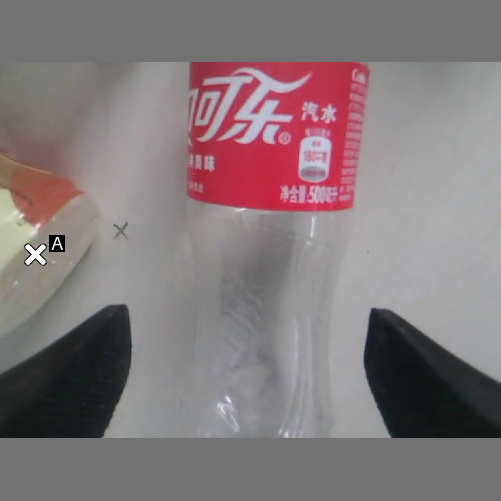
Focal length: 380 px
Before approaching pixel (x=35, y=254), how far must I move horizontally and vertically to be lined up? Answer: left by 2.9 inches, then up by 0.7 inches
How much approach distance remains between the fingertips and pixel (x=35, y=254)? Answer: 0.8 inches
